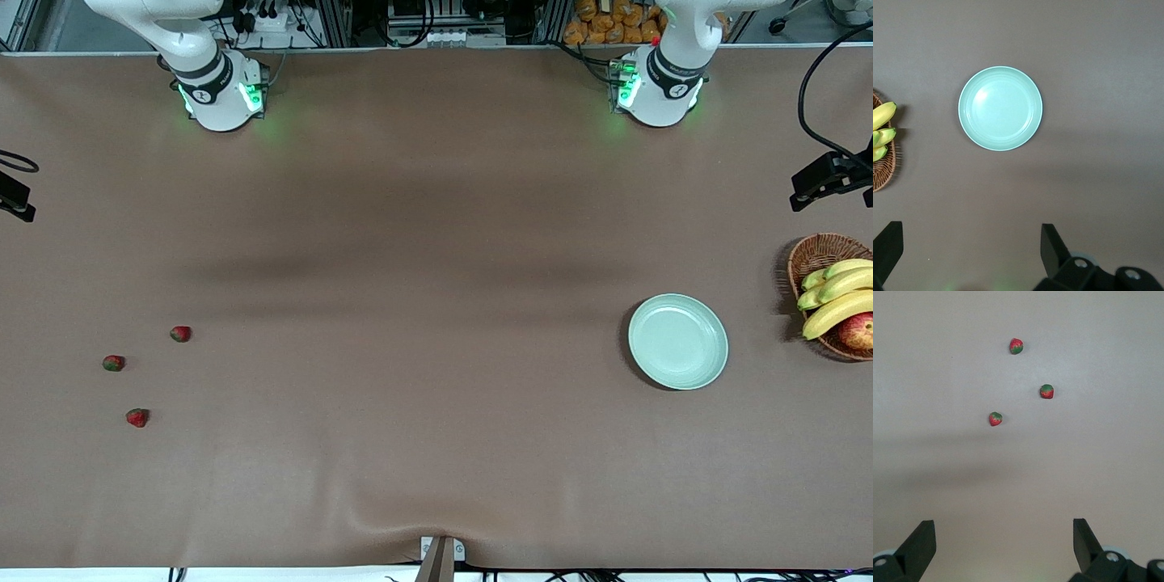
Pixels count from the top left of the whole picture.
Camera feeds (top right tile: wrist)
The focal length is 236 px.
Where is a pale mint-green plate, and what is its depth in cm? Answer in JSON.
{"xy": [1000, 108], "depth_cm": 57.4}
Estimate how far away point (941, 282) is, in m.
0.677
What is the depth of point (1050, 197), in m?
0.615
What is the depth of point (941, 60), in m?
0.559
